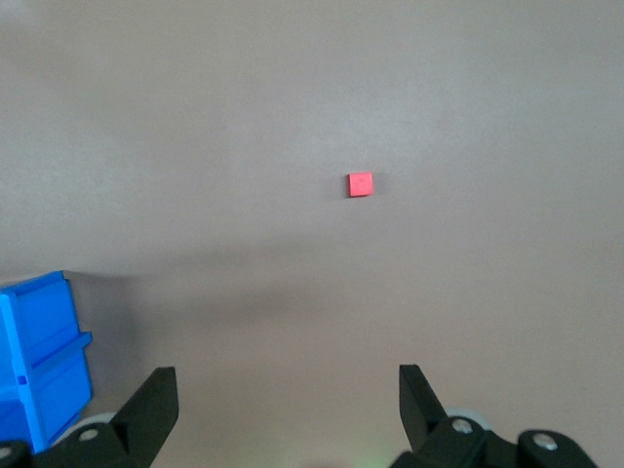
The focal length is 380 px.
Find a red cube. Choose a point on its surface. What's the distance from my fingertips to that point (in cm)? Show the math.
Where the fingertips would meet: pixel (289, 372), depth ≈ 16.4 cm
Red cube: pixel (360, 183), depth ≈ 59.4 cm
Forward = object depth - fingertip depth = 59.4 - 16.4 = 43.0 cm
Right of the fingertips ≈ 8.3 cm
Down from the fingertips ≈ -14.1 cm
Distance = √(forward² + right² + down²) = √(43.0² + 8.3² + (-14.1)²) = 46.0 cm
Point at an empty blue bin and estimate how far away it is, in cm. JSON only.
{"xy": [45, 341], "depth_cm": 57.6}
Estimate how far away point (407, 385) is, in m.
0.138
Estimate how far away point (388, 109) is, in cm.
60.7
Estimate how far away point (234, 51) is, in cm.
59.7
